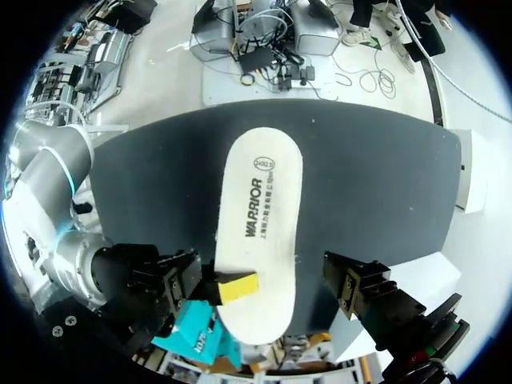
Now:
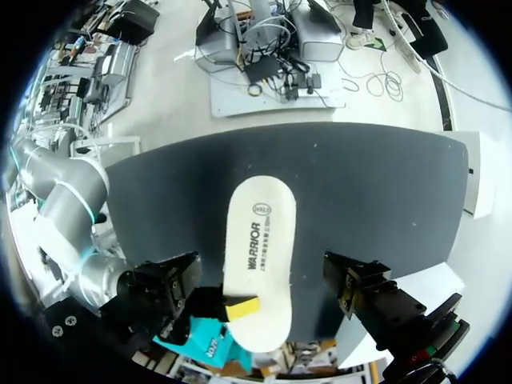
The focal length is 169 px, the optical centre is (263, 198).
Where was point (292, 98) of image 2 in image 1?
[284, 89]
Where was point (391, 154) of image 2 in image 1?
[388, 136]
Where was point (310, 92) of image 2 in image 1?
[303, 83]
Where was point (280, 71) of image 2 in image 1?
[274, 62]
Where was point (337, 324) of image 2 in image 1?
[331, 316]
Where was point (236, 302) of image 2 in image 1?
[230, 278]
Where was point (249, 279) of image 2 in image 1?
[246, 250]
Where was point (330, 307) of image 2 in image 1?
[325, 297]
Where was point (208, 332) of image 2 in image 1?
[196, 325]
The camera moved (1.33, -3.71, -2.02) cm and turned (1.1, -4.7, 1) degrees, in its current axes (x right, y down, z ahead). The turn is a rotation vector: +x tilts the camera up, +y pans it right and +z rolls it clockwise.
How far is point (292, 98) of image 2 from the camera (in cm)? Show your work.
In image 1: (284, 89)
Lens distortion: too large to triangulate
Depth by eye ≈ 79.0 cm
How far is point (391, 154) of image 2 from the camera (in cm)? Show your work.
In image 1: (388, 136)
Lens distortion: too large to triangulate
Depth by eye ≈ 25.0 cm
